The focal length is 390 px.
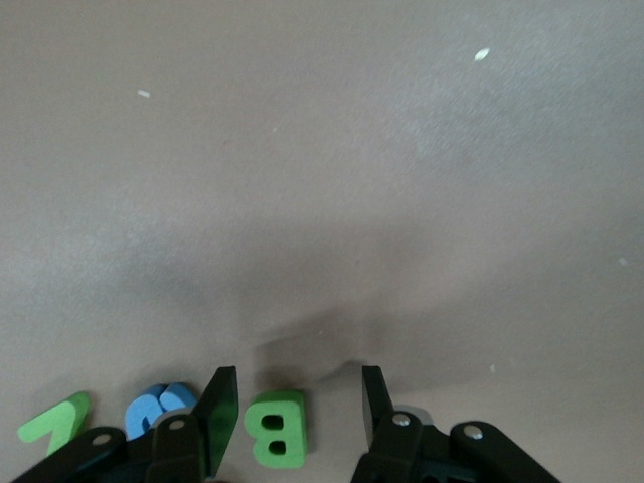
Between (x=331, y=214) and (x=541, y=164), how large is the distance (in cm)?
8.4

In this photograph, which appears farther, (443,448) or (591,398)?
(591,398)

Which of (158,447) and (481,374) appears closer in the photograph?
(158,447)

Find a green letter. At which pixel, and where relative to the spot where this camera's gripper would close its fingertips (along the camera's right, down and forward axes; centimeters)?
(54,424), offset (-11.1, 2.2, 1.1)

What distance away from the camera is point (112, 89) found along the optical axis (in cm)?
15.9

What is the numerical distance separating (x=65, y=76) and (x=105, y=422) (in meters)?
0.154

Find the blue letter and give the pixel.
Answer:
(160, 409)

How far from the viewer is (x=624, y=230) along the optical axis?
0.151 meters

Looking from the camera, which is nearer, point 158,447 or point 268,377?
point 158,447

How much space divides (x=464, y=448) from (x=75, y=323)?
0.547ft

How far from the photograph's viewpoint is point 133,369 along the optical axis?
6.90 inches

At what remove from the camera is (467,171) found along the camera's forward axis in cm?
15.2

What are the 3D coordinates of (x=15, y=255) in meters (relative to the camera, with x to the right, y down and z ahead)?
(-0.138, 0.005, 0.172)

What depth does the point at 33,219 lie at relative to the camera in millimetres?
169

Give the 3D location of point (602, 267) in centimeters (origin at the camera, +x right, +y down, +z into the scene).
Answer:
(11.0, 1.0, 15.3)

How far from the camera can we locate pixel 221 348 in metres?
0.170

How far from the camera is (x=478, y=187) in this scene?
0.153 metres

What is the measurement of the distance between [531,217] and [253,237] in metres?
0.112

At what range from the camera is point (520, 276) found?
0.156 metres
